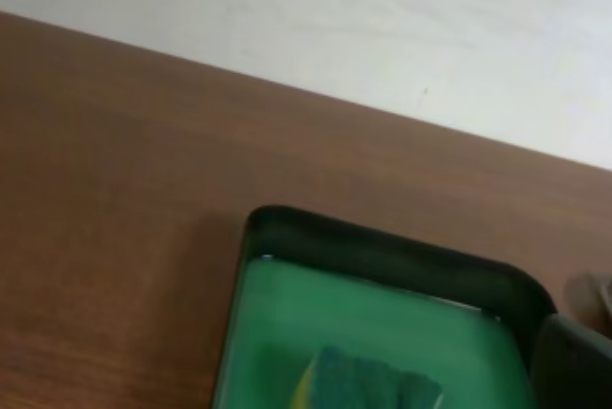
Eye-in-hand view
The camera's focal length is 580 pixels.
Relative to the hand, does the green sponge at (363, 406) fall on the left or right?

right

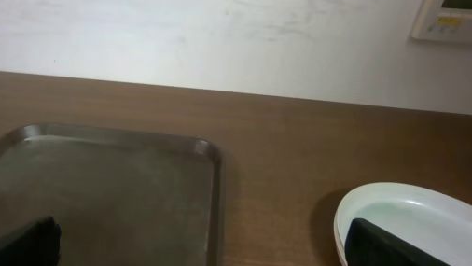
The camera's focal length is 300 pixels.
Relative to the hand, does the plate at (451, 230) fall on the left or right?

right

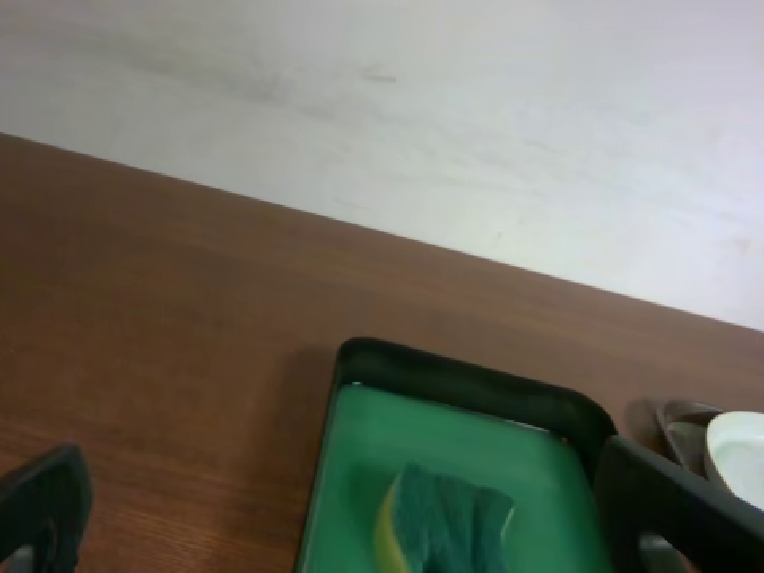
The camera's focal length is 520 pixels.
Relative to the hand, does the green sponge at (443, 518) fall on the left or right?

right

